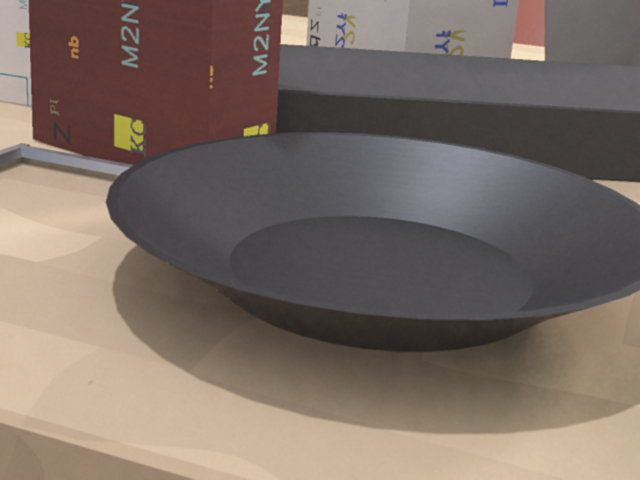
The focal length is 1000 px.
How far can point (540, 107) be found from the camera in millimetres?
388

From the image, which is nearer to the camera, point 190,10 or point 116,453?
point 116,453

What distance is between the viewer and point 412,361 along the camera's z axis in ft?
0.785

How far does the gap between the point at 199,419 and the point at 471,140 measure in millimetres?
217

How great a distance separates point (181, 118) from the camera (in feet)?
1.142

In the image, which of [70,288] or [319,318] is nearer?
[319,318]

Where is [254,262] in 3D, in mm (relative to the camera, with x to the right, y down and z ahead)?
(-18, 6, 281)

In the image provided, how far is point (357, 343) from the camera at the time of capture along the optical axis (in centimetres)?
24.0

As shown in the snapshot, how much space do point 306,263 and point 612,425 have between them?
10.0 cm

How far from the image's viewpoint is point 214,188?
1.017 feet

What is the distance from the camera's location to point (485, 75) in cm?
44.0

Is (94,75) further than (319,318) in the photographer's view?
Yes

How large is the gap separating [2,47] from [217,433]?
0.296 meters

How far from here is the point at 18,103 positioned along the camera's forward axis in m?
0.449

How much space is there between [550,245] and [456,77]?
0.501 ft

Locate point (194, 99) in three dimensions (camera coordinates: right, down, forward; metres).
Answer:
(-0.043, -0.048, 0.342)

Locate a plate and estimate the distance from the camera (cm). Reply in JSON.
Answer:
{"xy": [382, 235], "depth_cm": 30.9}

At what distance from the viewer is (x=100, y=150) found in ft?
1.231
